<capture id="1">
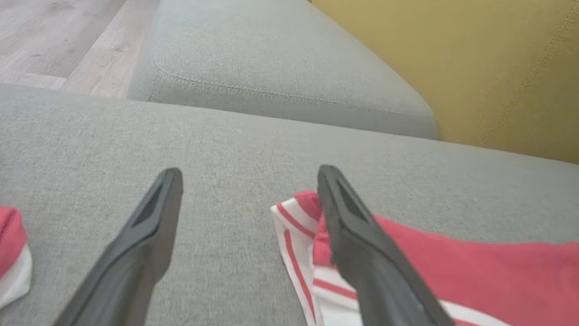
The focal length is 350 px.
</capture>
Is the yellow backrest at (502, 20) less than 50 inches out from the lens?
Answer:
Yes
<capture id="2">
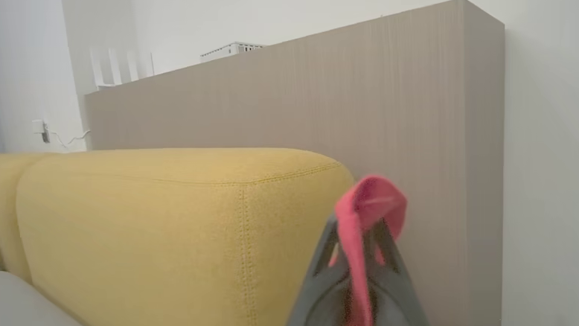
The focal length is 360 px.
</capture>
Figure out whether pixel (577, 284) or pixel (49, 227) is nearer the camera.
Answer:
It looks like pixel (577, 284) is nearer.
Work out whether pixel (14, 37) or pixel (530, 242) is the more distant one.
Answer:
Probably pixel (14, 37).
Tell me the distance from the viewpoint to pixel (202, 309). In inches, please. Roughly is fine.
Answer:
Pixel (202, 309) sits about 20 inches away.
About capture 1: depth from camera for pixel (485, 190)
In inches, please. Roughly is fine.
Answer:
Approximately 14 inches.
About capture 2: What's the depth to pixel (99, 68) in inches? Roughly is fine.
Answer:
Maybe 62 inches.
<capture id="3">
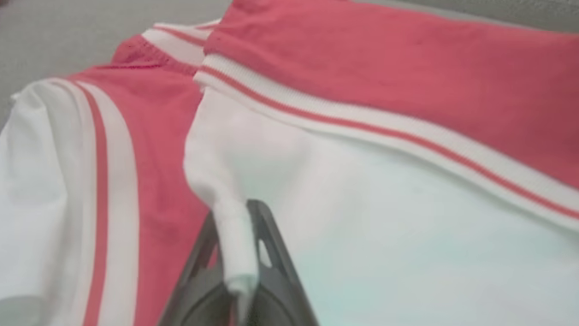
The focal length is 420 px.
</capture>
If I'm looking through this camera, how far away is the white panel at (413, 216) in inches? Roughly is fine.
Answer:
The camera is 5 inches from the white panel at (413, 216).
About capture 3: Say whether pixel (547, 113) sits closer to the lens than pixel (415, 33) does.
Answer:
Yes
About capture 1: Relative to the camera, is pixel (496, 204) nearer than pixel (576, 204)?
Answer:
Yes
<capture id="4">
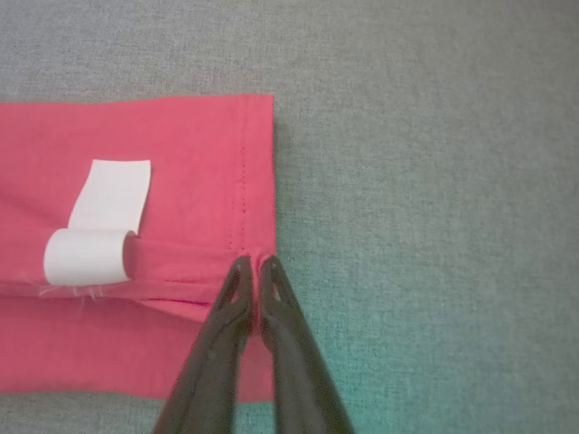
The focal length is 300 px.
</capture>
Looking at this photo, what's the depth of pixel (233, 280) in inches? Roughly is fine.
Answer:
Pixel (233, 280) sits about 3 inches away.
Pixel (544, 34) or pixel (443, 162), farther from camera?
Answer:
The more distant is pixel (544, 34).
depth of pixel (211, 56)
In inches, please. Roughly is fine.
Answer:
Depth: 7 inches.
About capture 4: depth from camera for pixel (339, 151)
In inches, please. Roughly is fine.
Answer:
I'd estimate 6 inches.
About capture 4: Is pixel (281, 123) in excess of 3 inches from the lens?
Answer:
Yes
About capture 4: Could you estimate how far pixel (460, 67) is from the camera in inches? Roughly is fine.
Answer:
Its depth is about 7 inches.
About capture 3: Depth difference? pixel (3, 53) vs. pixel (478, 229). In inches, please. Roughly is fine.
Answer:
4 inches behind.
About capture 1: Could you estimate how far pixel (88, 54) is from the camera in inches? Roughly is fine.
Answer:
Maybe 47 inches.
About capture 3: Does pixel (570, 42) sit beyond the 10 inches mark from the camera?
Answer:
No
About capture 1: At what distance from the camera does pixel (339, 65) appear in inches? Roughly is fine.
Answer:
The camera is 26 inches from pixel (339, 65).
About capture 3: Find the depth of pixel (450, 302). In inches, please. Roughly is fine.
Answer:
That's 5 inches.
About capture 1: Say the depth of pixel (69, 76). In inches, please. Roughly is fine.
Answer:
About 41 inches from the camera.
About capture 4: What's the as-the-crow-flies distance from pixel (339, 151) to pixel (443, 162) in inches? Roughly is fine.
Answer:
Roughly 2 inches.
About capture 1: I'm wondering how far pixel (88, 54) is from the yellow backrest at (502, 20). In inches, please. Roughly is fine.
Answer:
It's about 50 inches.
